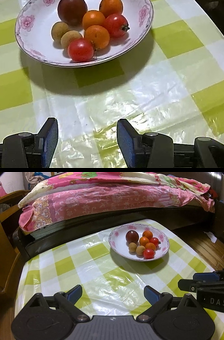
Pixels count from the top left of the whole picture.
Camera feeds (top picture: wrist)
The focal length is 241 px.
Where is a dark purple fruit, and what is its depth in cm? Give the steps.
Location: (72, 8)
Endpoints: (59, 2), (83, 15)
Size in the image = sqrt((83 - 59)**2 + (15 - 2)**2) = 27 px
Real size ~ 3.7 cm
Distance = focal length * real size / size in the image = 241 * 3.7 / 27 = 33.0 cm
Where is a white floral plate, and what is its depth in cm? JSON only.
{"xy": [139, 31], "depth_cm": 28.7}
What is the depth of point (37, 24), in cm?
33.4
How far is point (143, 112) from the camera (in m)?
0.240
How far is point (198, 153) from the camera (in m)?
0.078
